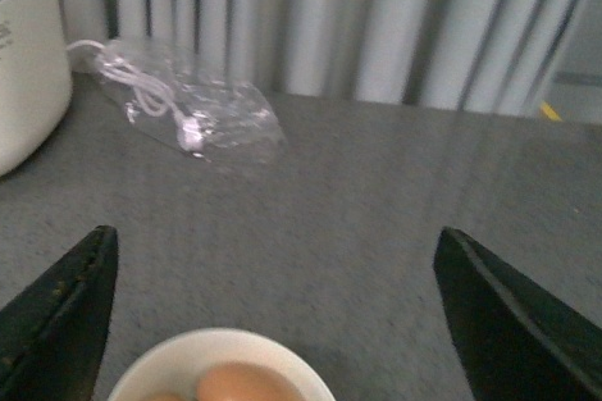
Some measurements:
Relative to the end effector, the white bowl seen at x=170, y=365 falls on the left.
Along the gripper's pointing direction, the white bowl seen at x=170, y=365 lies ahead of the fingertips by 0.097 meters.
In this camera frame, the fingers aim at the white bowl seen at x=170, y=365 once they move down.
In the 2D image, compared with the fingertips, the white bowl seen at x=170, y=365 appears lower.
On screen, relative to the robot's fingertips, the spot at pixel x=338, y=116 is higher.
